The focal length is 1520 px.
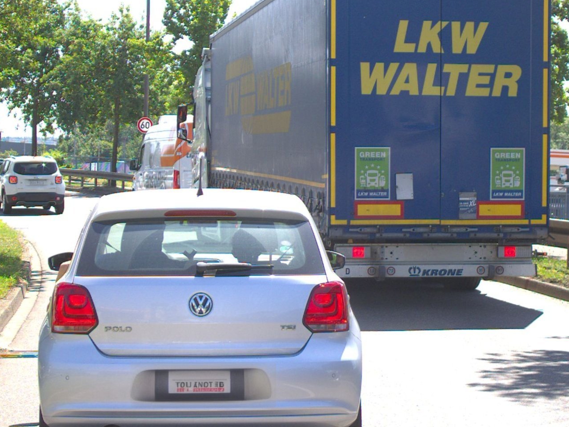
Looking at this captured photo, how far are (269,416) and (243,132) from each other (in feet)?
65.0

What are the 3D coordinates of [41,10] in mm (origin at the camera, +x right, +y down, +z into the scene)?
(-4361, -3617, 27251)

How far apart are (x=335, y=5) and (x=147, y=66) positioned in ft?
149

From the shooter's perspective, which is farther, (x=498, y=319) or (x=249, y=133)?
(x=249, y=133)

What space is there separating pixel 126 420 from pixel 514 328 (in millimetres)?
8478

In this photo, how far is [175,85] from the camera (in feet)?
203

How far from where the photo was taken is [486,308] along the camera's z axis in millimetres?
17443

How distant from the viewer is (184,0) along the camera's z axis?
49.1 metres

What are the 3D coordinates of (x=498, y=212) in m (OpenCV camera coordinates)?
(2.39, -0.01, 17.07)

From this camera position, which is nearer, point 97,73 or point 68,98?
point 97,73

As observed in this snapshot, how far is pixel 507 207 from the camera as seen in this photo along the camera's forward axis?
17060 millimetres

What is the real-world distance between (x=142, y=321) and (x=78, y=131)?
2542 inches

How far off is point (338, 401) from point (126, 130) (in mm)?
57157

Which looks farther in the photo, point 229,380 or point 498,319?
point 498,319

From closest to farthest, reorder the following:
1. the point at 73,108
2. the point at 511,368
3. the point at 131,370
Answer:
the point at 131,370, the point at 511,368, the point at 73,108

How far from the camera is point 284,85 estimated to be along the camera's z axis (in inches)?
848

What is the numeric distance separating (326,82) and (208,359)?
1078 centimetres

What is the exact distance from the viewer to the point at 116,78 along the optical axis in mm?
61419

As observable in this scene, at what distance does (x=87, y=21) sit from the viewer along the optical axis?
244 feet

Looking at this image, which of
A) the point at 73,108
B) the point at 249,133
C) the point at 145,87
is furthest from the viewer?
the point at 73,108

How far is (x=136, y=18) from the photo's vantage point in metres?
60.4

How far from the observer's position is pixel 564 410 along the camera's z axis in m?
10.2

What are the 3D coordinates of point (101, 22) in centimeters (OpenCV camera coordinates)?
(-868, -896, 7200)
